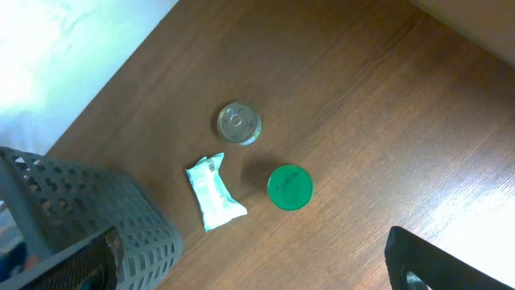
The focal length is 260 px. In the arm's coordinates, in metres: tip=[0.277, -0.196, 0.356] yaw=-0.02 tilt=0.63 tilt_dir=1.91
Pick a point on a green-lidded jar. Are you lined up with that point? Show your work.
Green-lidded jar: at (290, 188)
Going straight down, the gripper lands at: (306, 200)
Gap right in the image ≈ -0.021 m
Gap up in the image ≈ 0.017 m
Image right, in the arm's axes = (cos(yaw), sin(yaw)) = (cos(-0.02), sin(-0.02)) = (1.000, -0.020)
Image up, in the arm's axes = (-sin(yaw), cos(yaw)) = (0.020, 1.000)
Move = gap right · image right + gap up · image up = -0.021 · (1.000, -0.020) + 0.017 · (0.020, 1.000) = (-0.021, 0.017) m
Target = tip + move = (0.277, -0.196) + (-0.021, 0.017) = (0.256, -0.179) m
Length of the move = √((-0.021)² + 0.017²) = 0.027 m
Lined up (within 0.02 m)? 0.027 ≥ 0.02, so no
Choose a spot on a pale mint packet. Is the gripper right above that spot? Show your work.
Pale mint packet: at (220, 209)
Going straight down, the gripper lands at: (306, 200)
Gap right in the image ≈ -0.150 m
Gap up in the image ≈ -0.021 m
Image right, in the arm's axes = (cos(yaw), sin(yaw)) = (cos(-0.02), sin(-0.02)) = (1.000, -0.020)
Image up, in the arm's axes = (-sin(yaw), cos(yaw)) = (0.020, 1.000)
Move = gap right · image right + gap up · image up = -0.150 · (1.000, -0.020) + (-0.021) · (0.020, 1.000) = (-0.150, -0.018) m
Target = tip + move = (0.277, -0.196) + (-0.150, -0.018) = (0.127, -0.214) m
Length of the move = √((-0.150)² + (-0.018)²) = 0.151 m
Lined up (within 0.02 m)? 0.151 ≥ 0.02, so no
